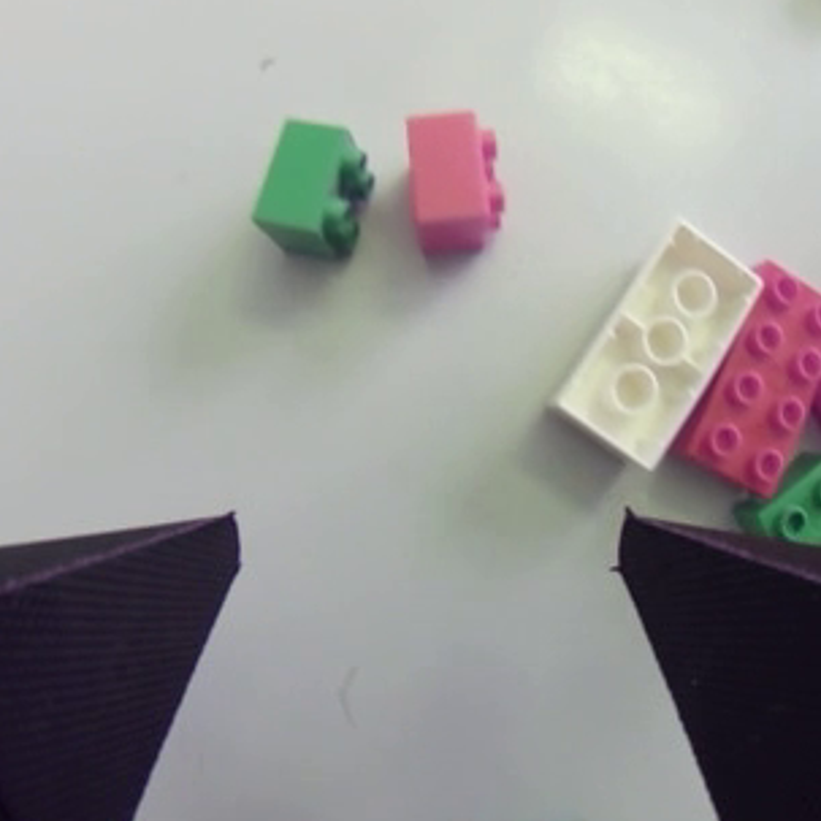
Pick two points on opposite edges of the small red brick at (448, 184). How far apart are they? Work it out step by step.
Real size ≈ 2.2 cm
Opposite edges: (411, 188), (497, 179)
Size in pixels = √((497 - 411)² + (188 - 179)²) = 86 px
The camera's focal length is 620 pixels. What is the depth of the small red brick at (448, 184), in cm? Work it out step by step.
Depth = focal length · real size / size in pixels = 620 · 2.2 / 86 = 15.9 cm
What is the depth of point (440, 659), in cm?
17.2
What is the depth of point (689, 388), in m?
0.154
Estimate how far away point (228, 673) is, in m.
0.176
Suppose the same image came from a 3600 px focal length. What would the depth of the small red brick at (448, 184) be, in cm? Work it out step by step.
Depth = focal length · real size / size in pixels = 3600 · 2.2 / 86 = 92.1 cm
